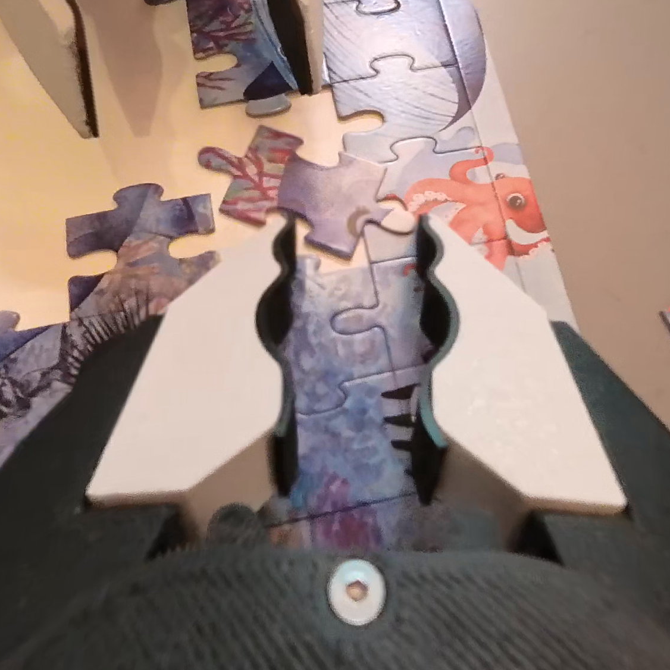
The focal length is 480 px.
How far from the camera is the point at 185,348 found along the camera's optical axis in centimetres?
8.8

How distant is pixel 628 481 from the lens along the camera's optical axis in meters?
0.066

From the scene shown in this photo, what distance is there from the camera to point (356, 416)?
0.148 meters

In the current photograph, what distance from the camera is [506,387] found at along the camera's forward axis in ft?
0.259

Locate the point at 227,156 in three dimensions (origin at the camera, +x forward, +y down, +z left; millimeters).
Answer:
(159, -62, 36)

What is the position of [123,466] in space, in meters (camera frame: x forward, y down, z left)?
(0.071, 0.017, 0.028)

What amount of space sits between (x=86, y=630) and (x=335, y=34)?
0.179m

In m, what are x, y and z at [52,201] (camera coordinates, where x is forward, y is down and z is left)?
(0.159, -0.046, 0.092)

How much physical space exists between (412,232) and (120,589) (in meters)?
0.124

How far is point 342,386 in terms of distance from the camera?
0.149m

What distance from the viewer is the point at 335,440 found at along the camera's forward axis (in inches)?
5.81

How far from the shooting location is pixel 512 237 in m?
0.153

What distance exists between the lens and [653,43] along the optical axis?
0.521 ft

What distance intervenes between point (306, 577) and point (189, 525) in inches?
0.83

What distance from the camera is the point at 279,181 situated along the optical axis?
157 mm

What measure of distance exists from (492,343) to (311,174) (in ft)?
0.319
